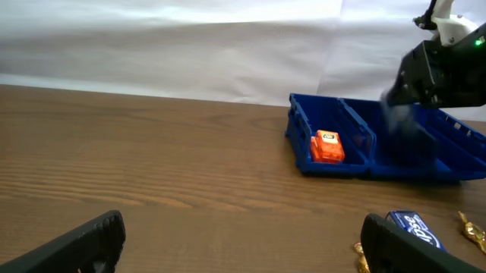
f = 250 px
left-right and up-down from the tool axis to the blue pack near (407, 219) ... right: 19.8 cm, down: 15.0 cm
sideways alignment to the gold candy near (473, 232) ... right: 28.8 cm
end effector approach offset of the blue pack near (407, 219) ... 16.5 cm
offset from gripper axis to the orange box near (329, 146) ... right: 12.9 cm, down: 11.5 cm
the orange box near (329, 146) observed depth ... 39.2 cm
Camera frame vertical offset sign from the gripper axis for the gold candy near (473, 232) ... down
